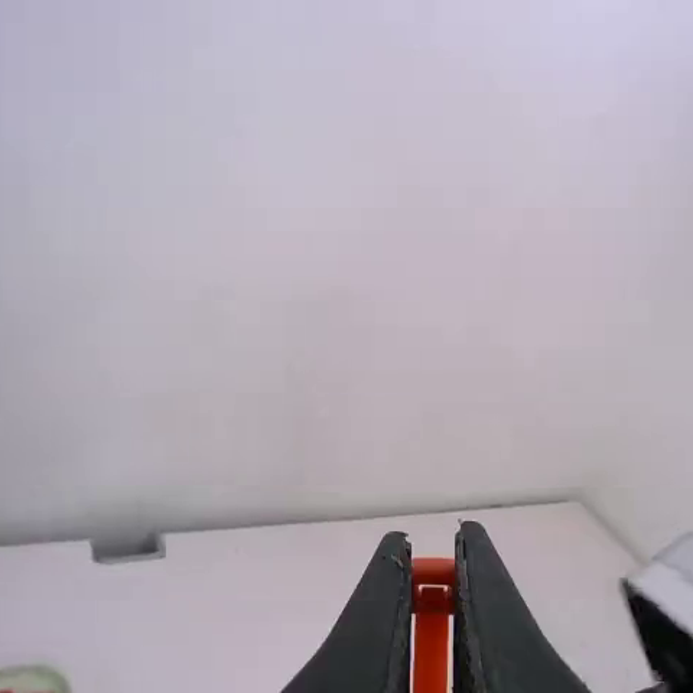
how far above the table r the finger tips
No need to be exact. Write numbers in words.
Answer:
Forty-one centimetres.
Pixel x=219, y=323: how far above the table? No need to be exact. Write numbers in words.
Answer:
Twenty-four centimetres.
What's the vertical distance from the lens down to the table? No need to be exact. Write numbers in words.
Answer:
Forty-seven centimetres.
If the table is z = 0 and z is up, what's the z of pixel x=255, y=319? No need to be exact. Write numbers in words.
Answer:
Twenty-five centimetres.
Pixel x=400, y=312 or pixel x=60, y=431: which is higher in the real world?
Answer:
Pixel x=400, y=312.
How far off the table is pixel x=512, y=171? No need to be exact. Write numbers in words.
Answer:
Forty-eight centimetres.
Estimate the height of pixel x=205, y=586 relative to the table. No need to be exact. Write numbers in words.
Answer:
Zero centimetres.
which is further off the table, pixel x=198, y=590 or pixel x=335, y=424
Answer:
Pixel x=335, y=424.
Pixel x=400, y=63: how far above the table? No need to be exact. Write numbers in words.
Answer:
Fifty-one centimetres.
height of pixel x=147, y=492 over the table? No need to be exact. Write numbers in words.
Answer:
Four centimetres.
